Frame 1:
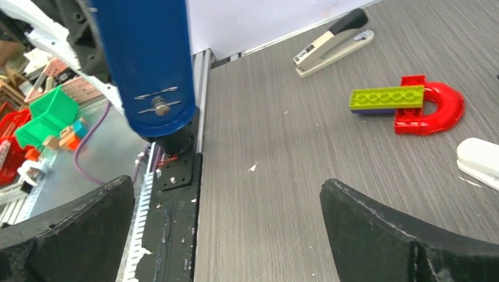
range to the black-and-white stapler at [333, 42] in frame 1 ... 58 cm
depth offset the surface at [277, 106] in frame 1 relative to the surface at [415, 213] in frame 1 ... 21 cm
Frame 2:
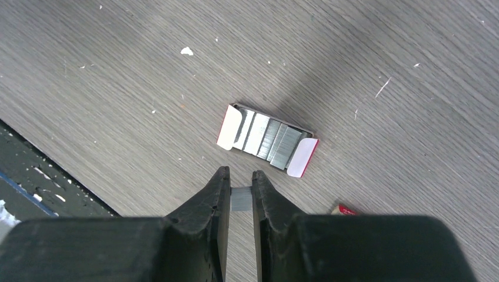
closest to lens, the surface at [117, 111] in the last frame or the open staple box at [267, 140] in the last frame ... the open staple box at [267, 140] in the last frame
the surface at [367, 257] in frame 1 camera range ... 10 cm
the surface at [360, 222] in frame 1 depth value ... 11 cm
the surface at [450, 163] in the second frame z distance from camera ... 19 cm
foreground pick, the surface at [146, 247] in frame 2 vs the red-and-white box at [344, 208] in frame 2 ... the surface at [146, 247] in frame 2
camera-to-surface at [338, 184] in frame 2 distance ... 21 cm
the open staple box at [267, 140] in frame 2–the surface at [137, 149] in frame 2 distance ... 13 cm
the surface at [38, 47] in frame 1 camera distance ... 50 cm
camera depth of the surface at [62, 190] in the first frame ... 72 cm
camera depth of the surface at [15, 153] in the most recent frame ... 28 cm
